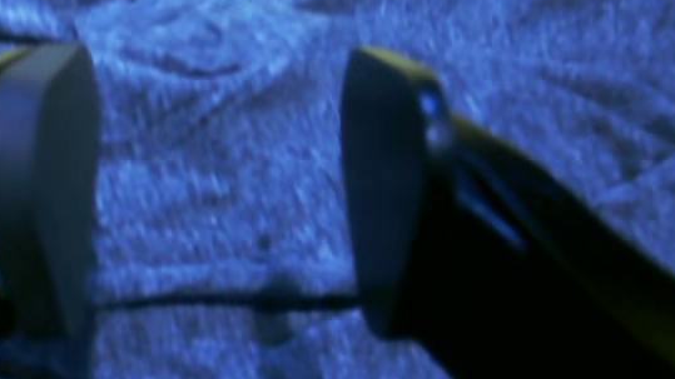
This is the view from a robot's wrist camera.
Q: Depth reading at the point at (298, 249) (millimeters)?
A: 181 mm
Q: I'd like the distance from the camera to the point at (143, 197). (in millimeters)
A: 173 mm
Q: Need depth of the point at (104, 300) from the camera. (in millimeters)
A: 164 mm
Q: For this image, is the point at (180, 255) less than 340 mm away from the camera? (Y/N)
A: Y
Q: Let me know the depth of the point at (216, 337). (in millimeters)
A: 172 mm
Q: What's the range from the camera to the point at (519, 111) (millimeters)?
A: 203 mm
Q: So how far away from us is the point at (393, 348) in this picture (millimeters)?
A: 182 mm
